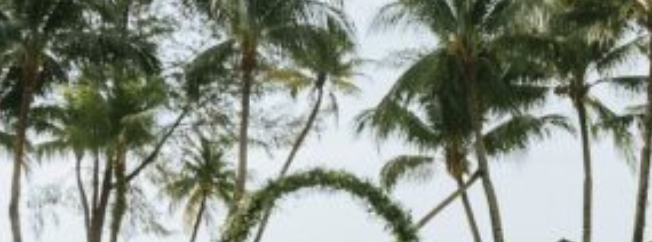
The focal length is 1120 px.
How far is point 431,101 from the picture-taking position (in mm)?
26092

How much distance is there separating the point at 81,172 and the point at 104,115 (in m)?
6.36

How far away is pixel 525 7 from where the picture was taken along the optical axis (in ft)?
74.4

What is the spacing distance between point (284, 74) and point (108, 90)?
5.78 meters

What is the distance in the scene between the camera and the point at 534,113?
88.2 ft

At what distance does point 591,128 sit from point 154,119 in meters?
10.8

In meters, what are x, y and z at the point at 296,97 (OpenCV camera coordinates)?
(-0.77, -0.61, 29.02)

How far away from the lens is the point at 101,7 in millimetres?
24588

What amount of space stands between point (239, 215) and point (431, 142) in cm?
1332

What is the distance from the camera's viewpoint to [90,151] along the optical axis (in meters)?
22.5

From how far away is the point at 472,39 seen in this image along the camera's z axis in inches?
892

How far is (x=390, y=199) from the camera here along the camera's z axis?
556 inches

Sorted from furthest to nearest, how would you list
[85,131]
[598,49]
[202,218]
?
[202,218], [598,49], [85,131]

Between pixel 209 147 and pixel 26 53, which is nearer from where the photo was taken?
pixel 26 53

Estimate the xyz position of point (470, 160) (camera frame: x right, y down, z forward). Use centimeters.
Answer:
(351, 98, 2739)

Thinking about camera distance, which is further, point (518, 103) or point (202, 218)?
point (202, 218)

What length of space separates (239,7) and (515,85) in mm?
7465

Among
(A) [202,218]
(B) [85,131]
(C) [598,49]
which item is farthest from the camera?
(A) [202,218]

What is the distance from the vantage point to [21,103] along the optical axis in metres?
23.6

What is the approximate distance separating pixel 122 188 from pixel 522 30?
9209 millimetres

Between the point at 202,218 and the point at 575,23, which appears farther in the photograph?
the point at 202,218

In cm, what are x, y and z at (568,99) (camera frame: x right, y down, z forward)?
(568, -50, 2637)

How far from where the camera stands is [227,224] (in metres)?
14.1
